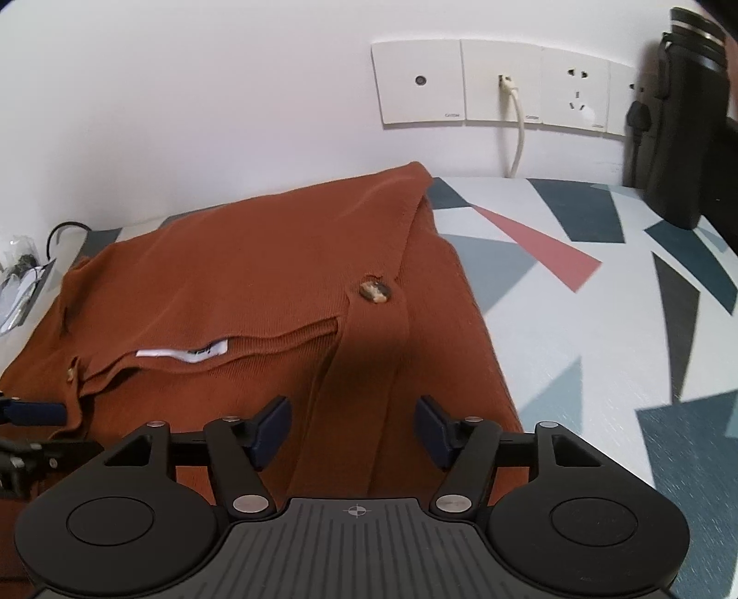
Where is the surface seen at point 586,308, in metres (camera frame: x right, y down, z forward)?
(0.155, -0.010, 0.197)

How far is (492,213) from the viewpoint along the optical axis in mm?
280

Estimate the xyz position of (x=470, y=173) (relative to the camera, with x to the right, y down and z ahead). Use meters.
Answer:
(0.123, -0.164, 0.336)

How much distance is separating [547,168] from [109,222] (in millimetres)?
595

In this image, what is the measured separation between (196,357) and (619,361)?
26.3 cm

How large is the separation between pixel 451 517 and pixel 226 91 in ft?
1.295

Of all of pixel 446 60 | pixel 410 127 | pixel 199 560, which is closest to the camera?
pixel 199 560

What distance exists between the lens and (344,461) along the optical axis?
15.1 centimetres

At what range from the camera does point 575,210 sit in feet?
0.886

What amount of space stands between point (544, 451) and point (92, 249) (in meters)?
0.548

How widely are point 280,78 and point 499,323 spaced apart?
0.305m

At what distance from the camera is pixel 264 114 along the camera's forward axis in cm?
30.6

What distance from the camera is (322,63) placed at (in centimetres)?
26.3

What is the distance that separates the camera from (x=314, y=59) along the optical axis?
26.0cm

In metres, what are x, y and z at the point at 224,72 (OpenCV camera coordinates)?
(-0.138, -0.261, 0.268)

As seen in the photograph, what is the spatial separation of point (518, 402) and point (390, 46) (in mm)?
315

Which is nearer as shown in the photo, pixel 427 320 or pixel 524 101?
pixel 427 320

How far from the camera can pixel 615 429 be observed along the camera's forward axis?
0.142 m

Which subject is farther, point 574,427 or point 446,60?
point 446,60

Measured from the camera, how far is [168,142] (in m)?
0.326

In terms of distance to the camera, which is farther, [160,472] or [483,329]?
[483,329]

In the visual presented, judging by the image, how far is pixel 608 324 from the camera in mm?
185

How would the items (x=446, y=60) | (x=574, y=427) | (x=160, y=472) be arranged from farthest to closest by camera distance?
(x=446, y=60) → (x=574, y=427) → (x=160, y=472)
